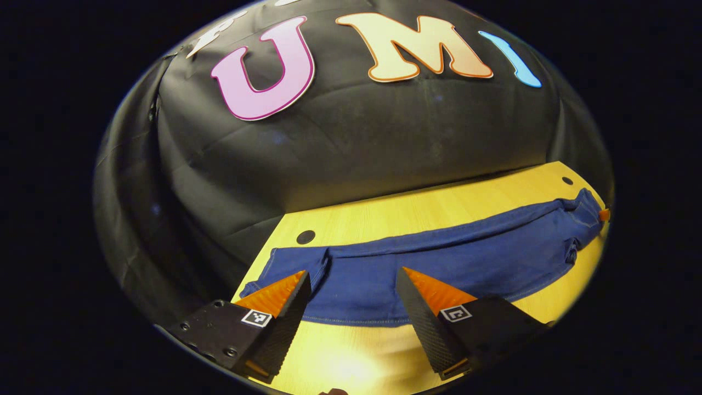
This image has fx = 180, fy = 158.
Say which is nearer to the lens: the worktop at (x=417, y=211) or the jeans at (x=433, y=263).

The jeans

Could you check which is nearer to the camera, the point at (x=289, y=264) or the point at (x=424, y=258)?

The point at (x=424, y=258)

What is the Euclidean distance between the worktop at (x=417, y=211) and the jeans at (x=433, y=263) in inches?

6.4 in

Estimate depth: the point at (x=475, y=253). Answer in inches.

8.9 in

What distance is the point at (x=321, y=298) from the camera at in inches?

10.1 in

